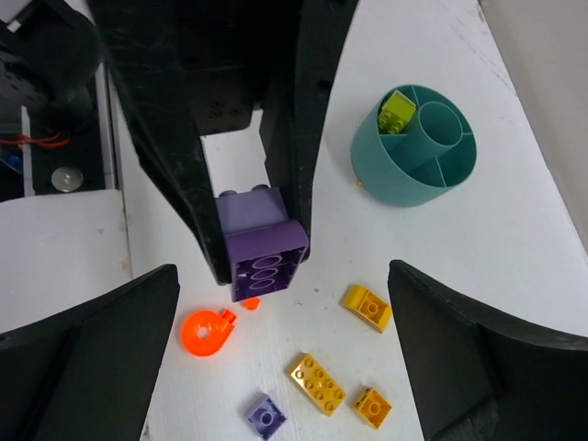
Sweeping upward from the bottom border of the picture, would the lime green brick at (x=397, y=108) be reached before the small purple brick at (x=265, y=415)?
no
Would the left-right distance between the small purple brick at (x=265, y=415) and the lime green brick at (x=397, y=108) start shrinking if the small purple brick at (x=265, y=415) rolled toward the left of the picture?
no
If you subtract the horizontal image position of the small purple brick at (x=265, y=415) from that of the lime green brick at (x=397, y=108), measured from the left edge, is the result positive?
yes
